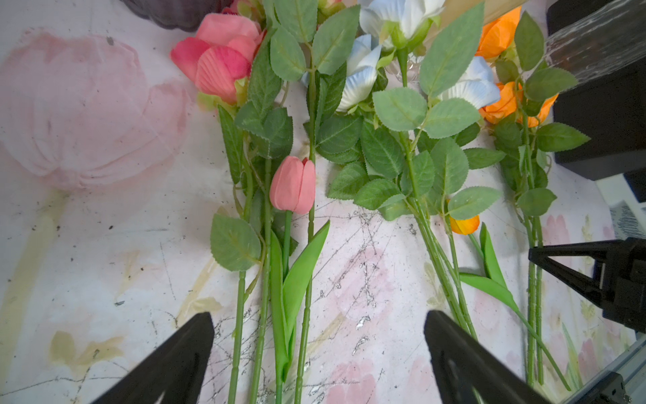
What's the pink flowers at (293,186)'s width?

I'd estimate 0.035 m.

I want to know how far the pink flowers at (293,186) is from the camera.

Close to 0.176 m.

